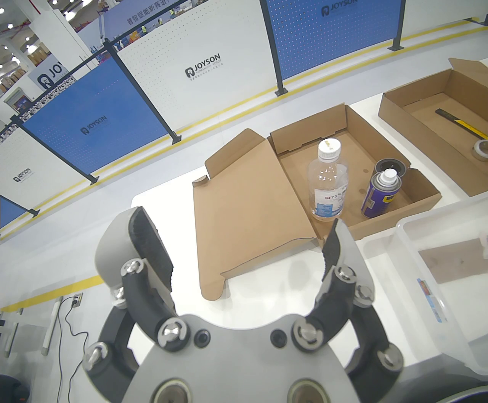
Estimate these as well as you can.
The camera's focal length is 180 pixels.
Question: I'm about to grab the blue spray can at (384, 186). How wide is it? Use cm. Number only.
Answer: 4.4

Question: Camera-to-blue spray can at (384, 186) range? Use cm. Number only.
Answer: 28.6

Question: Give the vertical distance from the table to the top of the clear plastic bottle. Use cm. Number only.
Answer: 18.6

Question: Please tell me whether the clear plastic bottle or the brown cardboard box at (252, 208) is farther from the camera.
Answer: brown cardboard box

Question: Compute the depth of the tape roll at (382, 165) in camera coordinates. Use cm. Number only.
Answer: 33.5

